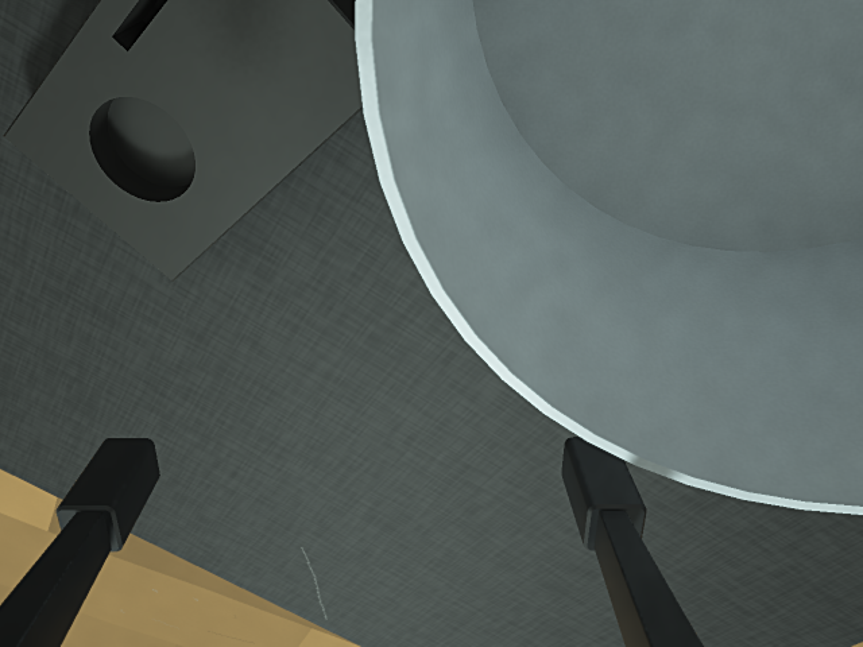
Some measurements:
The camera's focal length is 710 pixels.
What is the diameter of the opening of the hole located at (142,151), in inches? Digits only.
1.0
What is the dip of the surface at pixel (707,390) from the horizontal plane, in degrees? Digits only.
88
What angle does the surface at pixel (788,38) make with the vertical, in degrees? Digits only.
90
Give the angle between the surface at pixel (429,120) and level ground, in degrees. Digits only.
88
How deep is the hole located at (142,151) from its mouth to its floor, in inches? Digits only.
0.3
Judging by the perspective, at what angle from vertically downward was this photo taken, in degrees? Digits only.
37
